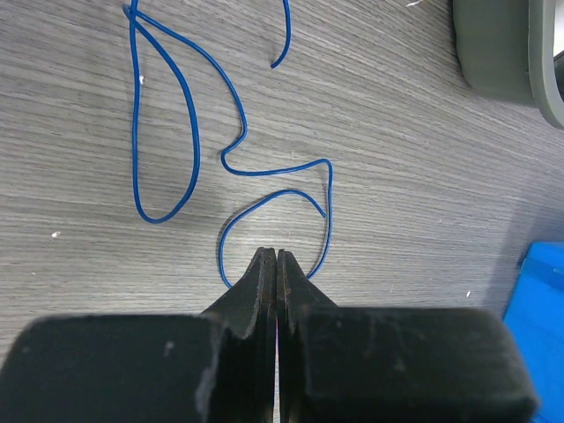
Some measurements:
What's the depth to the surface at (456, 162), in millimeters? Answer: 245 millimeters
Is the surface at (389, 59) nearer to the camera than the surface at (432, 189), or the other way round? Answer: the surface at (389, 59)
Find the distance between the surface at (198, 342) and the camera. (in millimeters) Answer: 32 millimeters
